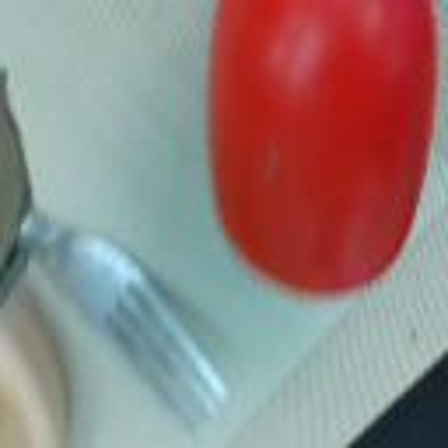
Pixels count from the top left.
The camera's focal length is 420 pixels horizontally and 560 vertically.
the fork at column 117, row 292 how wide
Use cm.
2.2 centimeters
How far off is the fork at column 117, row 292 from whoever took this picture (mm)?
138 millimeters
